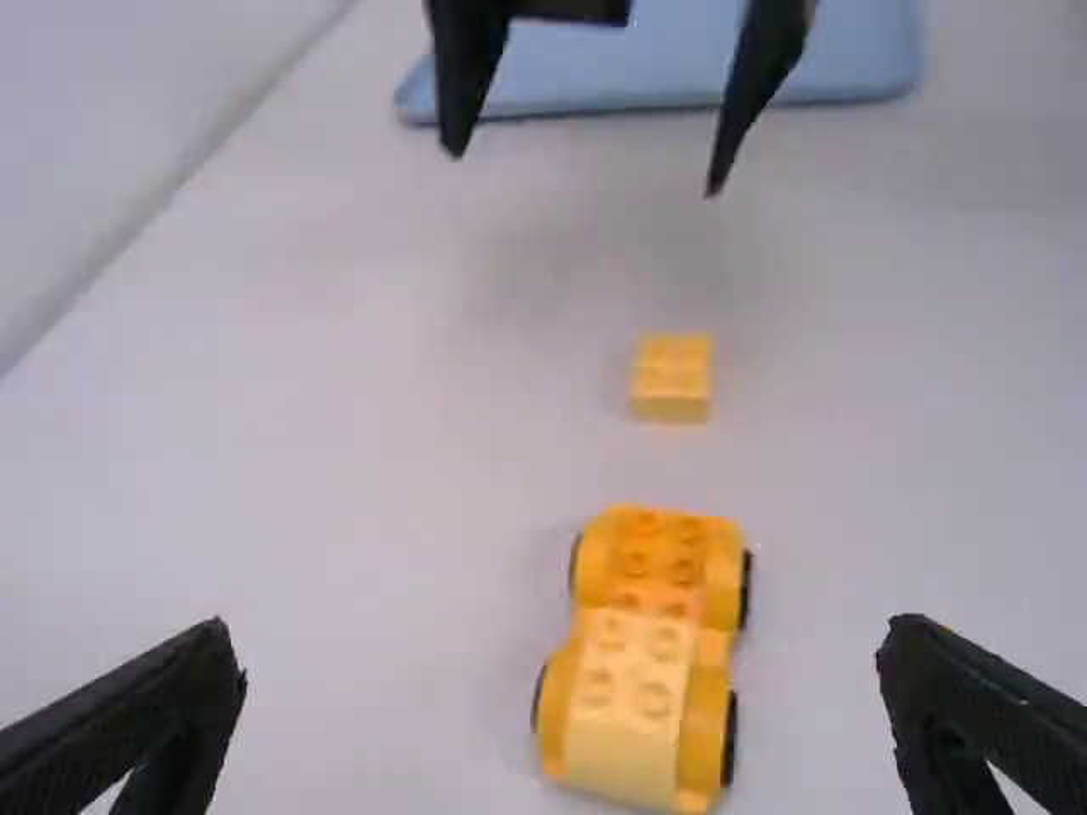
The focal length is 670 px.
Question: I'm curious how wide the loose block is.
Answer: approx. 35 mm

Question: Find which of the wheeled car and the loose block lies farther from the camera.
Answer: the loose block

